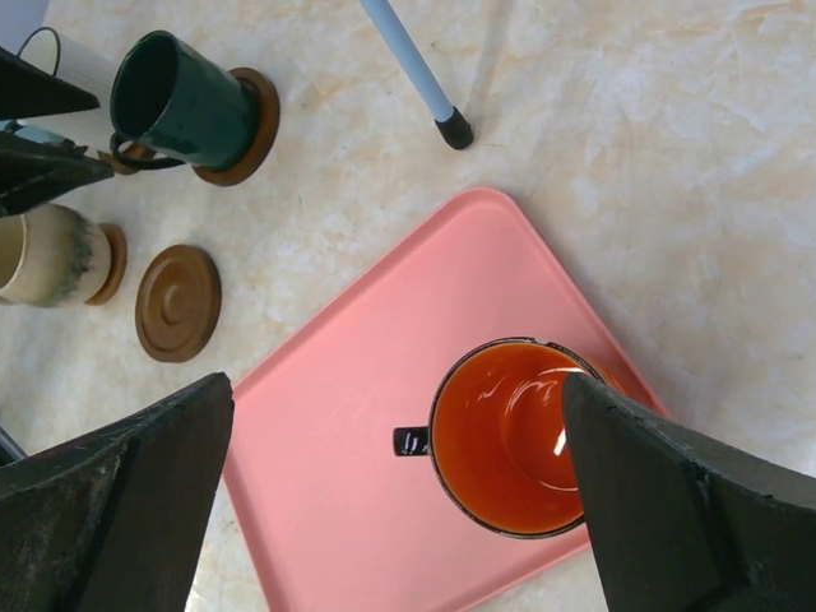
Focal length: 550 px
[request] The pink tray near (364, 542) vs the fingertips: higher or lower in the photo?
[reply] The pink tray near (364, 542) is lower in the photo.
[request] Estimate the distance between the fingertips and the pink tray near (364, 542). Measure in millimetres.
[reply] Close to 267 mm.
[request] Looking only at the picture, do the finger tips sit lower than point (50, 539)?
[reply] No.
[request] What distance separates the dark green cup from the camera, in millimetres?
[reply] About 419 mm from the camera.
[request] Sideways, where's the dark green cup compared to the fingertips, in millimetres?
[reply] 169 mm left.
